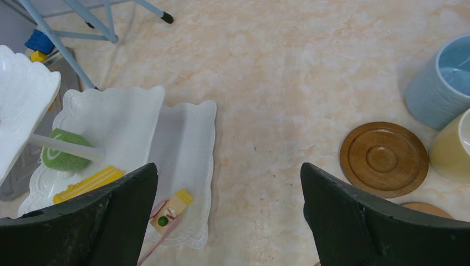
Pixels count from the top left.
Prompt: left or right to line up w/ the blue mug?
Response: right

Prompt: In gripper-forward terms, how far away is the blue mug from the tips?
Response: 0.146 m

